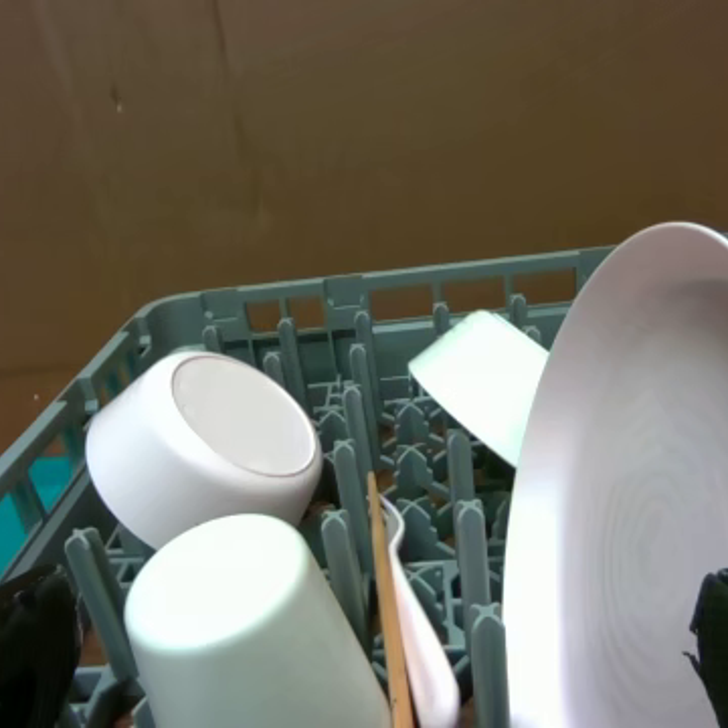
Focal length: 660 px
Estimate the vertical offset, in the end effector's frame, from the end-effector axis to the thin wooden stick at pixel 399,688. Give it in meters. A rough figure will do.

You'd move 0.14 meters down.

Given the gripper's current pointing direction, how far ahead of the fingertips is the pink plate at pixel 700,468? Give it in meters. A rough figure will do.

Estimated 0.10 meters.

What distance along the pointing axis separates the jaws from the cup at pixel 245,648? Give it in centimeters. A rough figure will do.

I'd say 5 centimeters.

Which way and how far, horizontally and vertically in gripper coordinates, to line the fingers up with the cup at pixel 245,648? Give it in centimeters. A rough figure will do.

Aligning the claw with the cup at pixel 245,648 in the end effector's frame takes 4 centimeters left and 7 centimeters down.

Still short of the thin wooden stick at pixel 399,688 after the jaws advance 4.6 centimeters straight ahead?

Yep.

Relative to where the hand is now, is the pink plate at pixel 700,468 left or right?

Right, that's it.

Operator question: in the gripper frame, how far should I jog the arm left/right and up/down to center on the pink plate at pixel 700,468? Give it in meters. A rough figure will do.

The gripper should go 0.10 meters right and 0.04 meters down.

